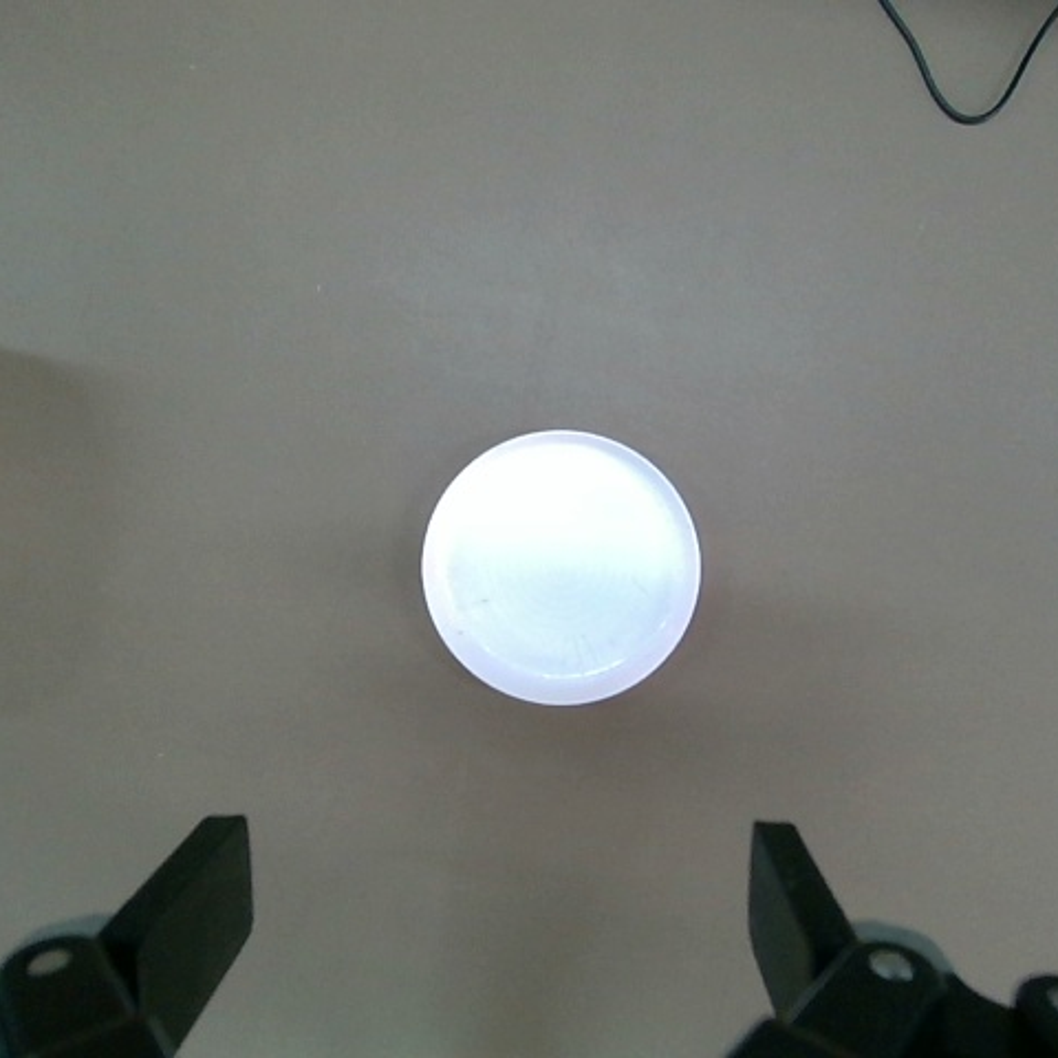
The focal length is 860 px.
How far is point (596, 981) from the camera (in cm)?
62.0
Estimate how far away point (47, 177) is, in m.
0.568
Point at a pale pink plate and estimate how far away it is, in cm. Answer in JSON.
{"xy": [560, 567], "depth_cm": 57.8}
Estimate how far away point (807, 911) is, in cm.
11.8
